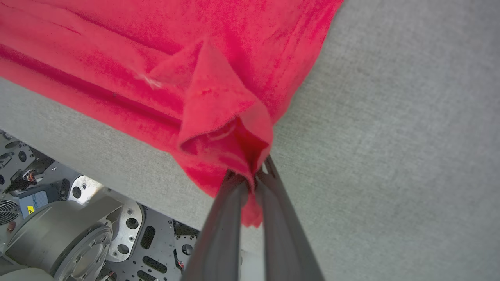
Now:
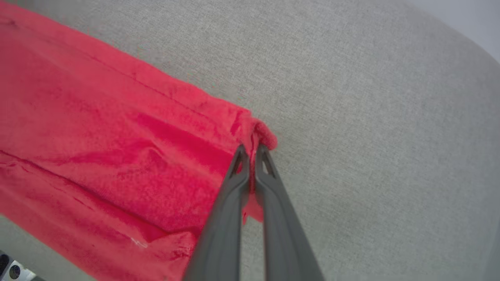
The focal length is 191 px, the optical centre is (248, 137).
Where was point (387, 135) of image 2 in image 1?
out of view
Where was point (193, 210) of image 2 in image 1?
[230, 28]
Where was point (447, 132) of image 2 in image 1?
out of view
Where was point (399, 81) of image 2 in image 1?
out of view
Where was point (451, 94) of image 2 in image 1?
out of view
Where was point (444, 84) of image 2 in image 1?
out of view
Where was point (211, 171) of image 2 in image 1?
out of view
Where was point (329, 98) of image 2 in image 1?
out of view
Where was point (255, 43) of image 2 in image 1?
out of view
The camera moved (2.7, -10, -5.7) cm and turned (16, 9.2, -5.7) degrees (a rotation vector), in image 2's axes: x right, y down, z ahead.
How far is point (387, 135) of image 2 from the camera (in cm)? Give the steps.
Match in image 1: out of view, so can't triangulate
Estimated depth ~ 20.1 cm
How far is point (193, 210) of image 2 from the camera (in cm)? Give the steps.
Match in image 1: (230, 28)
Lens distortion: small
With the camera's turn undone = (230, 28) rotated by (-16, -9.2, 5.7) degrees = (210, 86)
Parallax in y = 86 - 210 = -124 px
Pixels from centre = 86 - 137 = -51 px
Depth = (focal length * move down - pixels from centre * move ahead) / parallax = (191 * (-10) - (-51) * (-5.7)) / (-124) = (-1910 - 290.7) / (-124) = -2200.7 / (-124) = 17.7 cm
